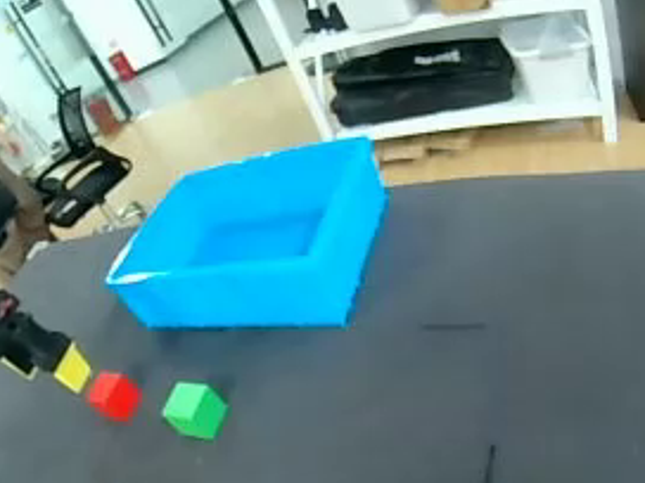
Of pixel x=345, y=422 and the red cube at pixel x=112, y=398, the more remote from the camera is the red cube at pixel x=112, y=398.
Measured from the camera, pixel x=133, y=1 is 3.50 metres away.
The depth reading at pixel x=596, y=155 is 1.58 metres.
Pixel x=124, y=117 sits 4.09 metres from the camera.
